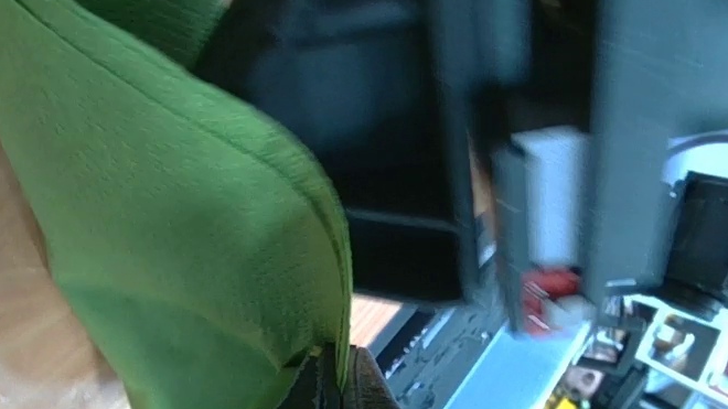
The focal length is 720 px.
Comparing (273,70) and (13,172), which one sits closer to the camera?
(273,70)

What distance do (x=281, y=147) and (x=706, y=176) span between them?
1.448ft

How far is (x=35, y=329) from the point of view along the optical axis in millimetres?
153

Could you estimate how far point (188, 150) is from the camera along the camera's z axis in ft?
0.37

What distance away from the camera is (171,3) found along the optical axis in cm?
13.5

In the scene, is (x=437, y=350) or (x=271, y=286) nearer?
(x=271, y=286)

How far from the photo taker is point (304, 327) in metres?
0.12

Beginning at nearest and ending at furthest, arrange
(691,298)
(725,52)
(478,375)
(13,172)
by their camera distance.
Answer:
1. (725,52)
2. (13,172)
3. (691,298)
4. (478,375)

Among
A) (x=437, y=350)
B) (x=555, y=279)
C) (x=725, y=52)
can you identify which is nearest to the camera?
(x=725, y=52)

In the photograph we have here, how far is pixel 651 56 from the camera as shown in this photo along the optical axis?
0.260 feet

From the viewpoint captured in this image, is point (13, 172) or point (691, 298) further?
point (691, 298)

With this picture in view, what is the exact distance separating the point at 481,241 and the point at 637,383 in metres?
4.59

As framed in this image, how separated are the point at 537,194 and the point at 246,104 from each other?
1.75 inches

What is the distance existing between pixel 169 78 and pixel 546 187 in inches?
2.23

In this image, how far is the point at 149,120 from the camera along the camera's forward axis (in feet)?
0.37

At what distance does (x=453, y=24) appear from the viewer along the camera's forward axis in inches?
3.45

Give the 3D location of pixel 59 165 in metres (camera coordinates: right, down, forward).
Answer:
(-0.053, -0.007, 0.123)

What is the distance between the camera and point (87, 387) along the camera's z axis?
0.573 feet

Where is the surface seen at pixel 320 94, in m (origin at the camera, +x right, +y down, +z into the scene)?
(-0.007, -0.017, 0.113)

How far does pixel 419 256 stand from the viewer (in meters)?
0.13

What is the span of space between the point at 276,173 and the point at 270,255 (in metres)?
0.02

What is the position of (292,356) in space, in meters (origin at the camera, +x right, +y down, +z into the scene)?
(-0.013, 0.028, 0.128)

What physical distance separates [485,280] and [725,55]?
0.06 metres
